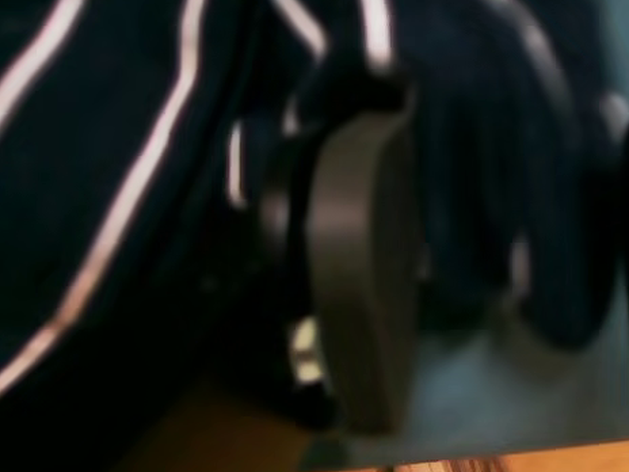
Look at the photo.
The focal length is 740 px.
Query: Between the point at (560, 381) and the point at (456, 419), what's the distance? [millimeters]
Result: 27 mm
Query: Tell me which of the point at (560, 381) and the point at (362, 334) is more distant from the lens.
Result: The point at (560, 381)
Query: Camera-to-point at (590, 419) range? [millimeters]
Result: 152 mm
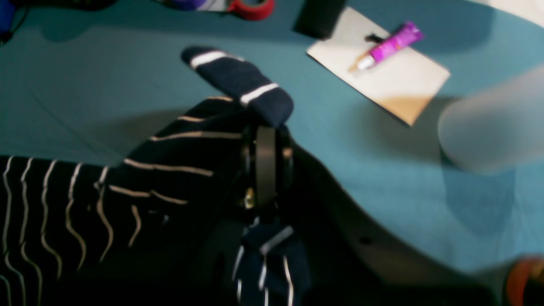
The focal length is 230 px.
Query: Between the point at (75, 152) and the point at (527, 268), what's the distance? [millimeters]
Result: 471 mm
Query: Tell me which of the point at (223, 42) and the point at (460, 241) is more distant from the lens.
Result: The point at (223, 42)
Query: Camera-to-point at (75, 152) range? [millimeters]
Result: 256 mm
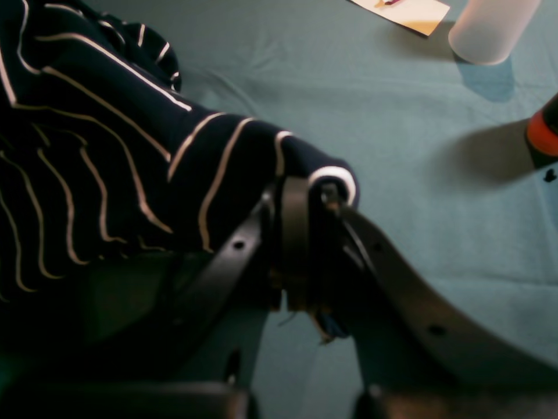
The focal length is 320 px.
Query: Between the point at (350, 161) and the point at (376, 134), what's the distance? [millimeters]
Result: 48 mm
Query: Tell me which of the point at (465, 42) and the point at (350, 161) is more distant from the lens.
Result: The point at (465, 42)
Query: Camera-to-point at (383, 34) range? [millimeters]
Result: 409 mm
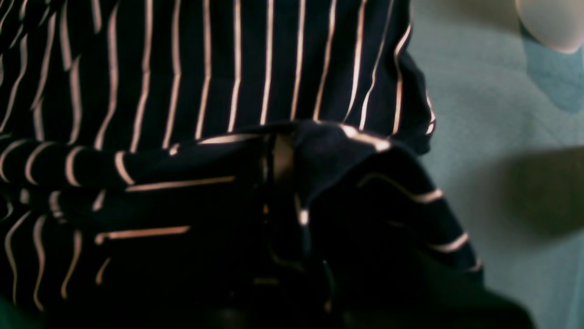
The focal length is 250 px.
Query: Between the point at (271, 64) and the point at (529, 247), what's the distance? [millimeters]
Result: 251 mm
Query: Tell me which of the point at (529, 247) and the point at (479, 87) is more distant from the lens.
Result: The point at (479, 87)
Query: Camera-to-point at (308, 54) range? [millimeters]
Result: 215 mm
